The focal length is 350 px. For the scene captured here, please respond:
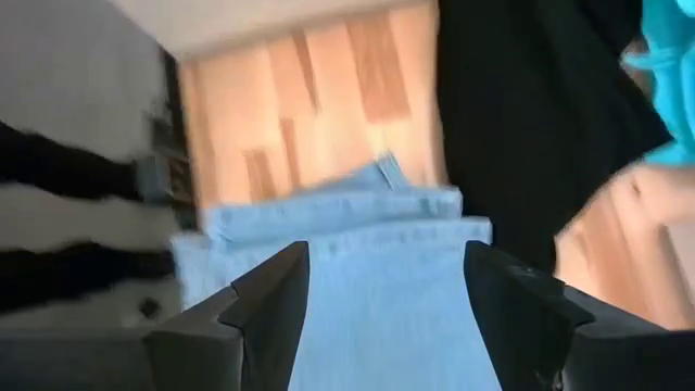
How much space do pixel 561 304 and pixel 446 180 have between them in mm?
287

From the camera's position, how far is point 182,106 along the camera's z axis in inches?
15.44

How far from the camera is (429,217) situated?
0.32 metres

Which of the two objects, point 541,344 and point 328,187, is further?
point 328,187

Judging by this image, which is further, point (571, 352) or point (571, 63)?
point (571, 63)

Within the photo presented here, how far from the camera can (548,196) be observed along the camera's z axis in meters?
0.31

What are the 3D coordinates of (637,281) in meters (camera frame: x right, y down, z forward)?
(0.258, 0.076, 0.312)

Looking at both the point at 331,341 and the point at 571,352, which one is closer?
the point at 571,352

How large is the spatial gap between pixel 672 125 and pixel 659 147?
0.02 m

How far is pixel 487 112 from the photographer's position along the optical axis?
32.7cm

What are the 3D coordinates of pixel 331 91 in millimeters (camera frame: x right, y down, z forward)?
(-19, -110, 370)

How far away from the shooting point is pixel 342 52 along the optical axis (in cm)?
37.7

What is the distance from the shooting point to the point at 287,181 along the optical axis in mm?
361

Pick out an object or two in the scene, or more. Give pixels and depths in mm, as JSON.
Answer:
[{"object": "pale blue garment", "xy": [358, 284], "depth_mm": 314}]

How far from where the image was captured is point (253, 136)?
0.37 m

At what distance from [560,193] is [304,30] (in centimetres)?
30.6

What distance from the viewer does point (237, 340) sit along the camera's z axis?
0.184 feet

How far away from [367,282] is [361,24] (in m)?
0.27
